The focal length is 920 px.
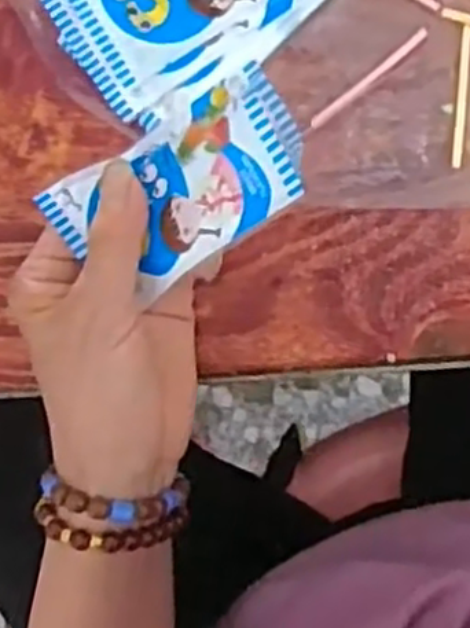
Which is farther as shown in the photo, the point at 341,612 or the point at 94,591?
the point at 341,612

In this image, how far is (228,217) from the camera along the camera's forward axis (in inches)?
12.80

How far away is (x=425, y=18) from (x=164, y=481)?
0.733ft

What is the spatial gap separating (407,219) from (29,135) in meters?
0.173

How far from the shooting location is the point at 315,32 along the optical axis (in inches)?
15.60

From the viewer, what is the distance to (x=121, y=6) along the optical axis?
0.380 metres

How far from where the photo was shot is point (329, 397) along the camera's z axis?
1.049m

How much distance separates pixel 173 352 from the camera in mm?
386

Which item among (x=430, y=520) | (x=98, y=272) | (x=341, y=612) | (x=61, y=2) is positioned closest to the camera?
(x=98, y=272)

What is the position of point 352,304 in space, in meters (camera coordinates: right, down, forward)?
(0.051, -0.005, 0.410)

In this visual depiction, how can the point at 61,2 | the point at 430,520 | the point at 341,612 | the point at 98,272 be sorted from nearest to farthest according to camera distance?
the point at 98,272, the point at 61,2, the point at 341,612, the point at 430,520

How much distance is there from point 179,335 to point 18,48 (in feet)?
0.488

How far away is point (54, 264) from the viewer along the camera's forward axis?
1.194 feet

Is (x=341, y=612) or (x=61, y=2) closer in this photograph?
(x=61, y=2)

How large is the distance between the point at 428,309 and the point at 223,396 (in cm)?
65.9

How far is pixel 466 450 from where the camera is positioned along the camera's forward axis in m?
0.568

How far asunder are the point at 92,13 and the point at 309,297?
0.155 meters

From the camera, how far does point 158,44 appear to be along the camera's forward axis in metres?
0.382

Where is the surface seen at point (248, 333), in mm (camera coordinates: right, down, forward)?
(6, 8, 416)

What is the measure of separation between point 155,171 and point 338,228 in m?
0.100

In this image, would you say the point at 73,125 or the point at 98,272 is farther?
the point at 73,125

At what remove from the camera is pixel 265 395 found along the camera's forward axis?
105.5 cm

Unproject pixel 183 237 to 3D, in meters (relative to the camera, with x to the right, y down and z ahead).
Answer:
(-0.019, -0.028, 0.336)
